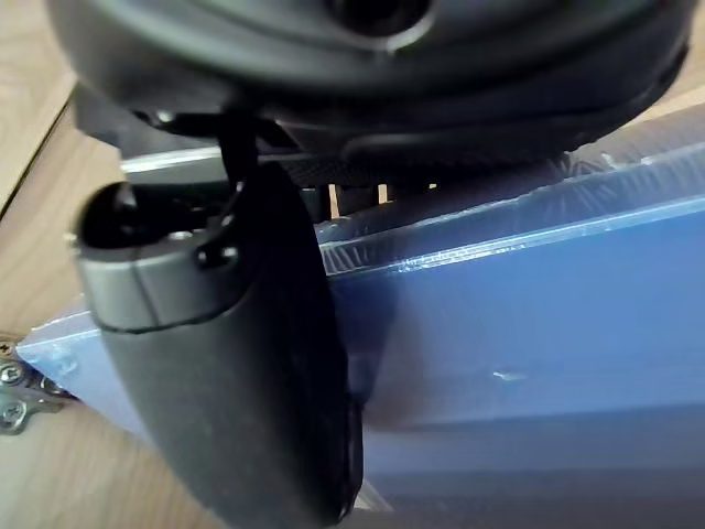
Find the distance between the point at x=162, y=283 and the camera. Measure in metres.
Depth: 0.049 metres.

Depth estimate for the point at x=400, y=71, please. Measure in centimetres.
I'd say 4.3 centimetres.

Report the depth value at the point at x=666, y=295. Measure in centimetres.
That's 6.6 centimetres.

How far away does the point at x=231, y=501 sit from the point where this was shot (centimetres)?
Looks like 7.1 centimetres.

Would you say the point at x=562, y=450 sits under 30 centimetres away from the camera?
Yes

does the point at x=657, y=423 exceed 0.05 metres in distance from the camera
Yes

